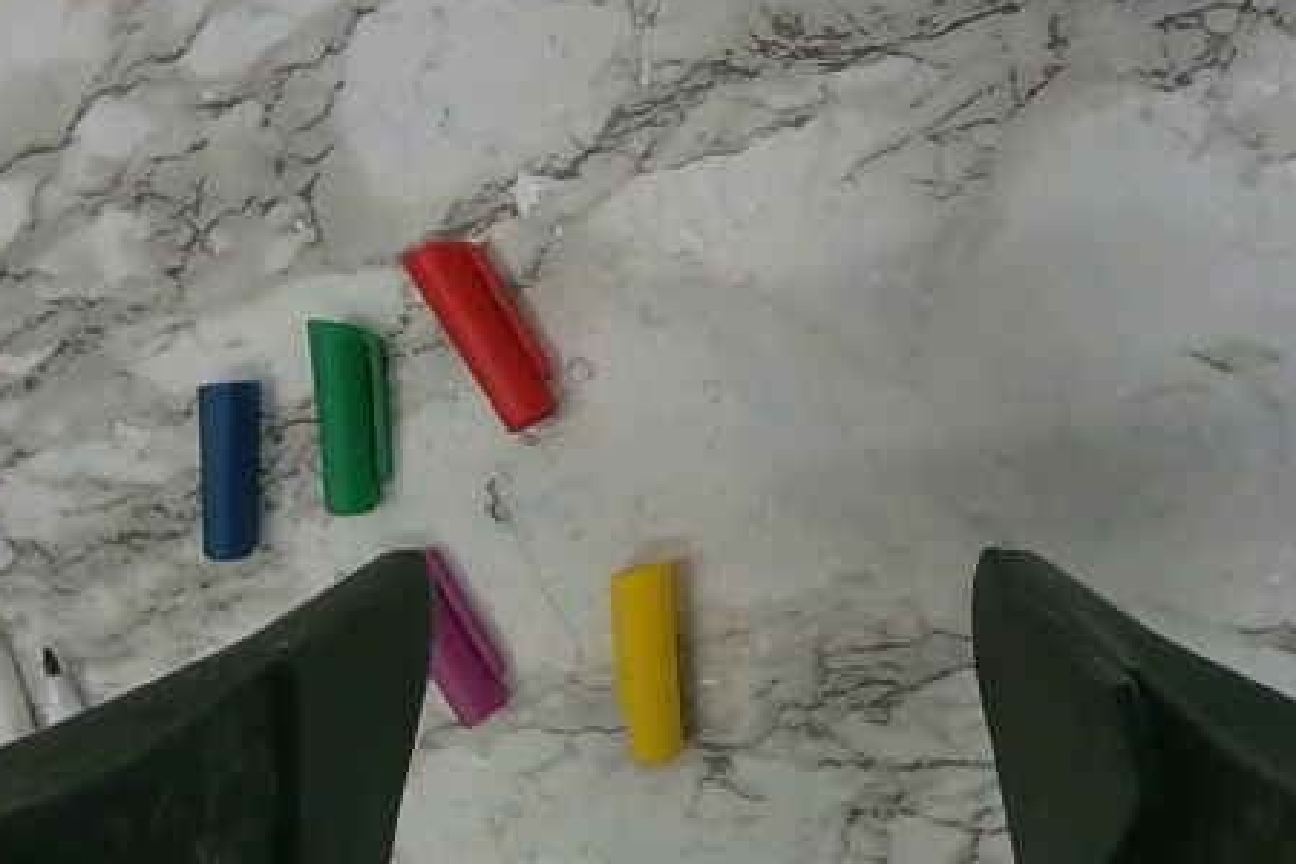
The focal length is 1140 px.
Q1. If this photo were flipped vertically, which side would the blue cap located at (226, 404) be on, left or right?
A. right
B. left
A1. B

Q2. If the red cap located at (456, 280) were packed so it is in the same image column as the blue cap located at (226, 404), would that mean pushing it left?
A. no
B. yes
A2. B

